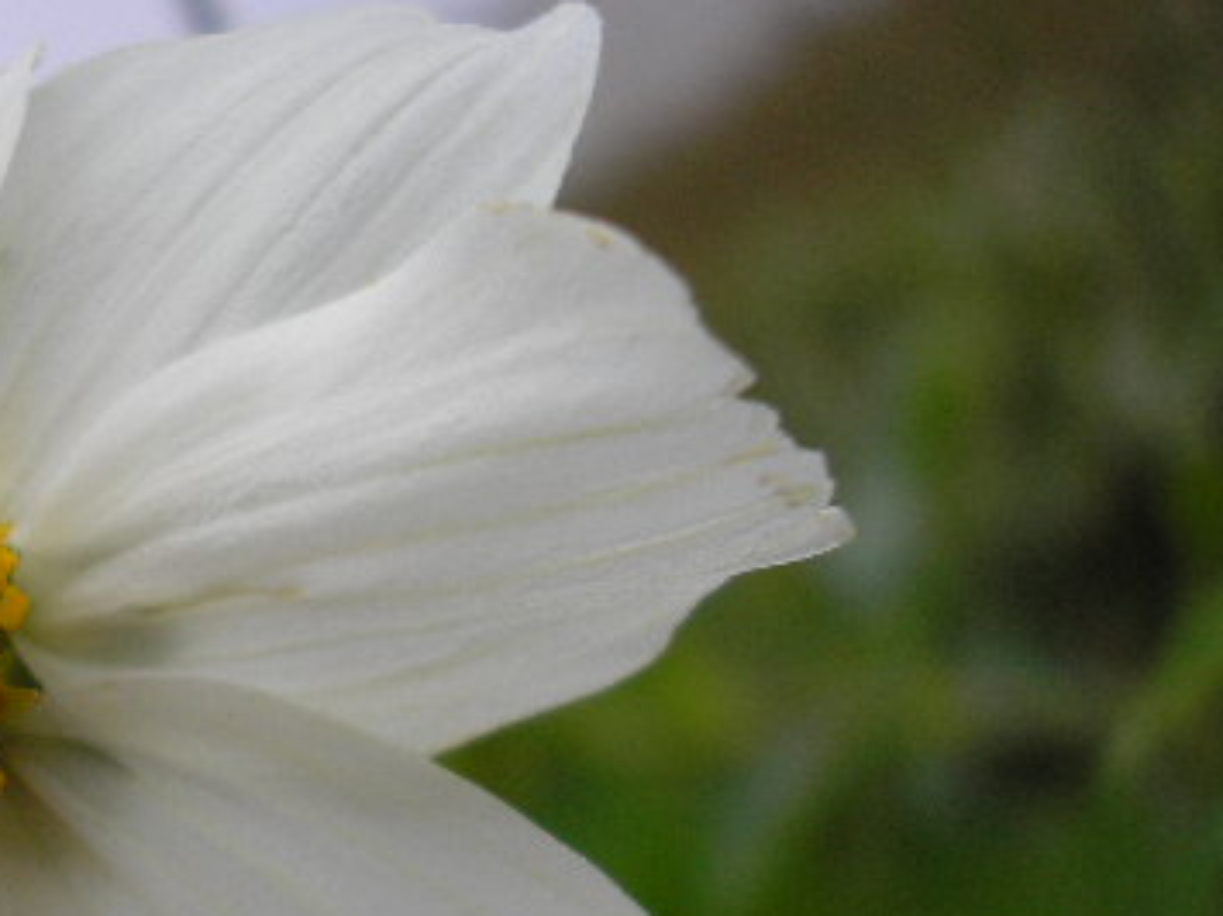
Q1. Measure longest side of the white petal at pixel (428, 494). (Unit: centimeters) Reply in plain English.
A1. About 1.4 cm.

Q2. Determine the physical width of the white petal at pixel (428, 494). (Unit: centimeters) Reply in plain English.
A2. I'd estimate 0.8 cm.

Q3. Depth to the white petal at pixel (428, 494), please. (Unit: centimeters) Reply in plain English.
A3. Roughly 5.0 cm.

